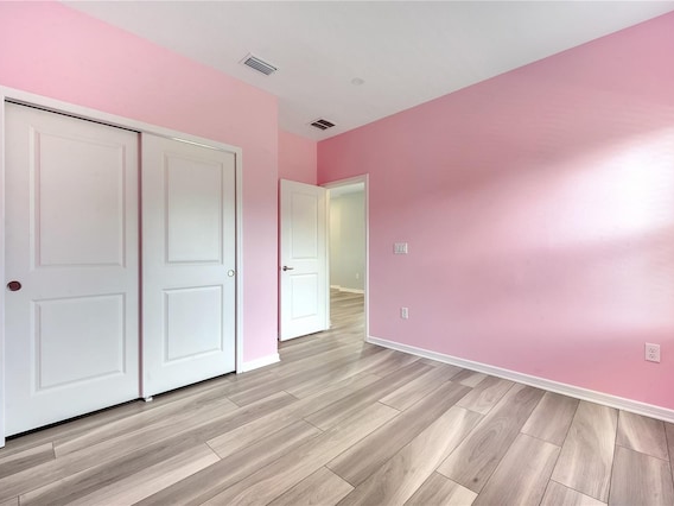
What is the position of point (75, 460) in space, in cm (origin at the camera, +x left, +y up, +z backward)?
(141, -112, -161)

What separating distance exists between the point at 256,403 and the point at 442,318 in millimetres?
1890

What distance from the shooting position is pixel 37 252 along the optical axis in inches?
73.1

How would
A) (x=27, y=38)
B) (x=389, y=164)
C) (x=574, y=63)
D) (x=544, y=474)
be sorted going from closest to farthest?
(x=544, y=474) < (x=27, y=38) < (x=574, y=63) < (x=389, y=164)

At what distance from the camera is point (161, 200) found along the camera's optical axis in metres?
2.30

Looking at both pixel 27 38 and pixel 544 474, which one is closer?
pixel 544 474

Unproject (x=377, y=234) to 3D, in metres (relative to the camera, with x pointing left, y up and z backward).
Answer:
(-0.50, 0.22, -3.47)

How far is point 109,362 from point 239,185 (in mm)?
1676

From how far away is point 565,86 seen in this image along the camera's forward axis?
2.19 metres

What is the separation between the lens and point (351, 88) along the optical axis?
9.13 feet

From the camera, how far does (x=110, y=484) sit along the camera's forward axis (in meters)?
1.44

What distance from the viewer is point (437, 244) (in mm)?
2955

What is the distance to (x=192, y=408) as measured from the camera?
213 cm

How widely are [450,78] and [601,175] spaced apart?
147 centimetres

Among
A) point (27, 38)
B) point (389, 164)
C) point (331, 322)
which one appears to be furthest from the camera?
point (331, 322)

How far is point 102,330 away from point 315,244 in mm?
2403

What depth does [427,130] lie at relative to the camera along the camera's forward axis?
3.01 metres

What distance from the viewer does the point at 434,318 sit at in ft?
9.79

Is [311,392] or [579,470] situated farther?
[311,392]

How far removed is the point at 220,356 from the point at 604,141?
350 cm

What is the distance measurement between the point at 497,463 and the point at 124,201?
9.50ft

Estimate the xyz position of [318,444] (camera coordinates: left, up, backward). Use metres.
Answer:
(0.10, -1.12, -1.68)

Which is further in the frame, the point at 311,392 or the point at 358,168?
the point at 358,168
